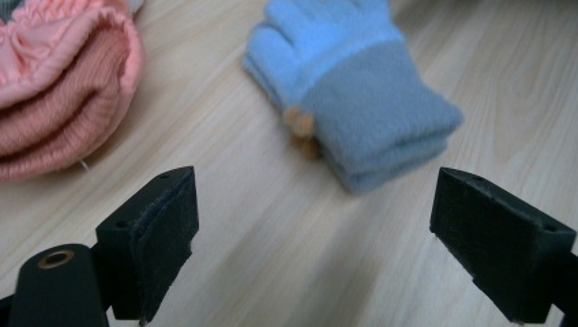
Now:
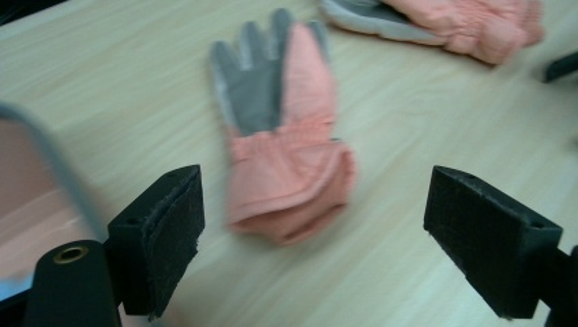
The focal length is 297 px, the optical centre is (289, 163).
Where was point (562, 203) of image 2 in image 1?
[463, 70]
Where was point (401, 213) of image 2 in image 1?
[247, 117]
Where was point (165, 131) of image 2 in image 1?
out of view
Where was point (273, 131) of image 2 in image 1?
[4, 19]
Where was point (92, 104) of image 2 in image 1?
out of view
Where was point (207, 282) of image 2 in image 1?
out of view
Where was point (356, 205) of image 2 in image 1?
[180, 118]
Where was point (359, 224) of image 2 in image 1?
[182, 141]
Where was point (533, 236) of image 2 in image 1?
on the gripper
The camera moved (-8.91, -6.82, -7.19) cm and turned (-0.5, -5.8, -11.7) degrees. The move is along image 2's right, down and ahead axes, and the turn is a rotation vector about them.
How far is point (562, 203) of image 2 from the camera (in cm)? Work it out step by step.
Match in image 1: (463, 70)
Lens distortion: small
Corrected for the turn = (463, 70) rotated by (0.5, 5.8, 11.7) degrees = (524, 104)
Shift in y = 104 - 203 = -99 px
Pixels from centre = 104 - 163 = -59 px
Depth = (focal length * move down - pixels from centre * move ahead) / shift = (297 * (-6.82) - (-59) * (-7.19)) / (-99) = (-2025.54 - 424.21) / (-99) = -2449.75 / (-99) = 24.7 cm
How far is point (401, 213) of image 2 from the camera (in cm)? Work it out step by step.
Match in image 1: (247, 117)
Lens distortion: small
Corrected for the turn = (247, 117) rotated by (0.5, 5.8, 11.7) degrees = (287, 110)
Shift in x = 287 - 401 = -114 px
Pixels from centre = 287 - 289 = -2 px
Depth = (focal length * move right - pixels from centre * move ahead) / shift = (297 * (-8.91) - (-2) * (-7.19)) / (-114) = (-2646.27 - 14.38) / (-114) = -2660.65 / (-114) = 23.3 cm
